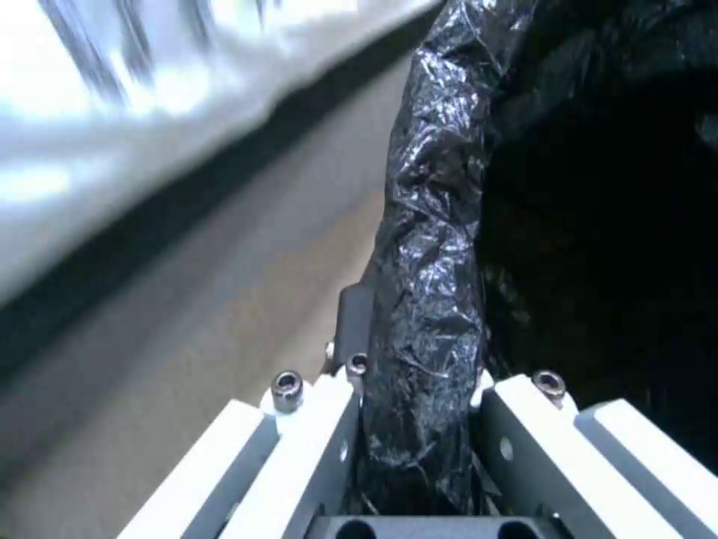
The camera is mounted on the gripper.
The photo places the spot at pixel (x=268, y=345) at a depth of 518 millimetres.
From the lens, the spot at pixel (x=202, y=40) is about 244 millimetres away.
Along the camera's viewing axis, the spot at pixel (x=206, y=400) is 466 millimetres out.
